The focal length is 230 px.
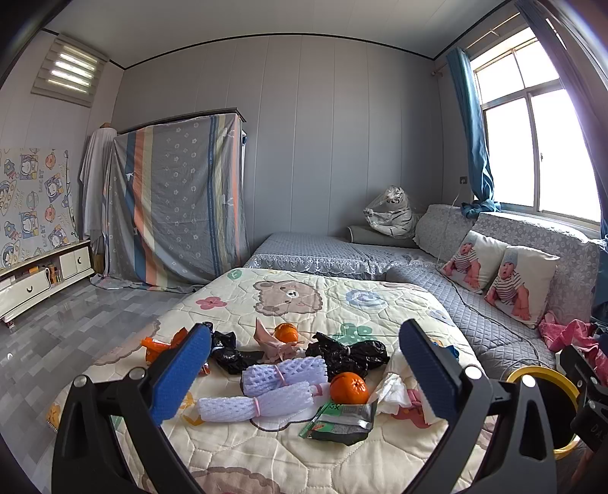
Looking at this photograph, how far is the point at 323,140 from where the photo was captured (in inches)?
88.11

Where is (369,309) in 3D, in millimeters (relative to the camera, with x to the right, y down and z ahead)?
(170, 134, 585)

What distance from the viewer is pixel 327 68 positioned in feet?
6.581

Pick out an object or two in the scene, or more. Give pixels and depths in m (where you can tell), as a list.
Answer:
- green-grey packet (338, 418): 0.236 m
- covered wardrobe (178, 205): 1.865 m
- cream bear-print quilt (265, 448): 0.203 m
- orange wrapper (155, 348)
- pink scrap (272, 342): 0.396 m
- low cabinet (41, 281)

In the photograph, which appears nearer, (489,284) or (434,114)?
(489,284)

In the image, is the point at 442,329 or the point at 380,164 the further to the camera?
the point at 380,164

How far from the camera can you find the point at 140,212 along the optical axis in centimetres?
185.7

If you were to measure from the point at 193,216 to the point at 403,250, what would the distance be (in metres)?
1.927

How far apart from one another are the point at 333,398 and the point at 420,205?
2.440 meters

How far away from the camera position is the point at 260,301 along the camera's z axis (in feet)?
2.015

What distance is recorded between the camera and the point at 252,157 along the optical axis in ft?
7.453

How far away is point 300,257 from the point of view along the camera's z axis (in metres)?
1.552

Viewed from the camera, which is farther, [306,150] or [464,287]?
[306,150]

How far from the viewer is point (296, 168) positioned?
2312mm

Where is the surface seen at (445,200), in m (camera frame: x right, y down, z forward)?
(1.632, -0.666, 2.277)

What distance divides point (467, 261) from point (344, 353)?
1245 millimetres

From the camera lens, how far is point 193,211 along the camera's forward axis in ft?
6.177

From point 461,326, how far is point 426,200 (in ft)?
6.876
